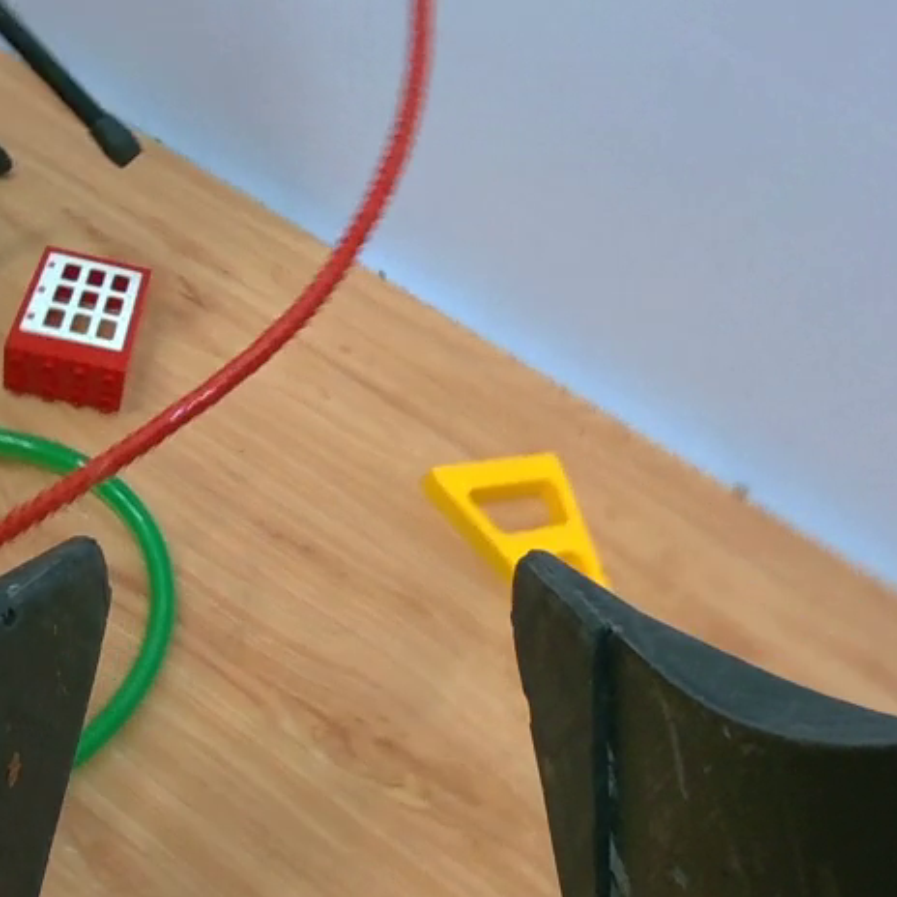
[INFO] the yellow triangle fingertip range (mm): 348
